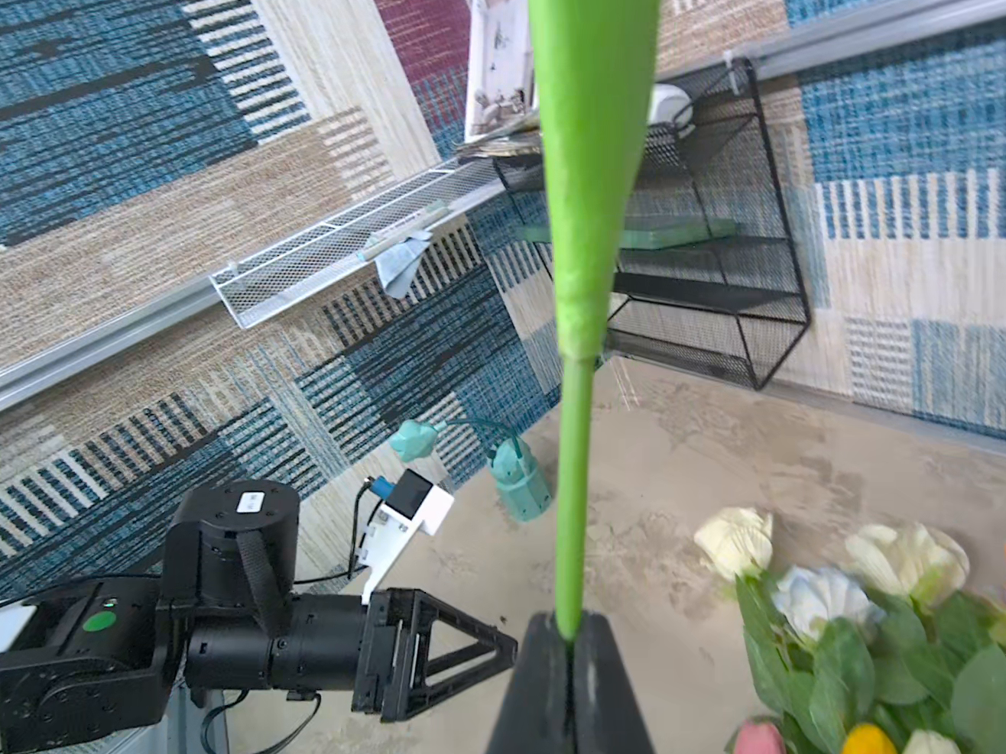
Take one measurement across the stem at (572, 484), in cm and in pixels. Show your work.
Actual span ≈ 4.4 cm
Edge pixels: (565, 638), (579, 358)
Span in pixels = sqrt((579 - 565)^2 + (638 - 358)^2) = 280 px
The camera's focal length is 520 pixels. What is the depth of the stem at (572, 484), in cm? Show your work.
Distance = focal length * actual span / span in pixels = 520 * 4.4 / 280 = 8.2 cm
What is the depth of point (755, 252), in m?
0.64
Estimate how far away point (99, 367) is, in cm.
57.1
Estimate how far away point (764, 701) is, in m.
0.41
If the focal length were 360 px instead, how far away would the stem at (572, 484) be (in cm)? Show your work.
Distance = focal length * actual span / span in pixels = 360 * 4.4 / 280 = 5.7 cm
